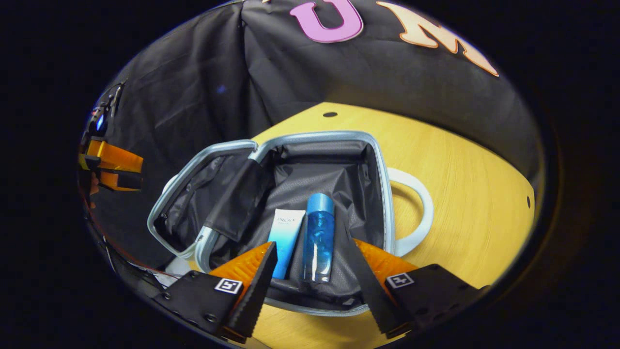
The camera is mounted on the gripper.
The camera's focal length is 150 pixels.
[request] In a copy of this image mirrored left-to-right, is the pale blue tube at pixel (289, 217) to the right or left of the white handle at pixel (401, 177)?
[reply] Right
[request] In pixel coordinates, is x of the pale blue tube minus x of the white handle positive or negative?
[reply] Negative
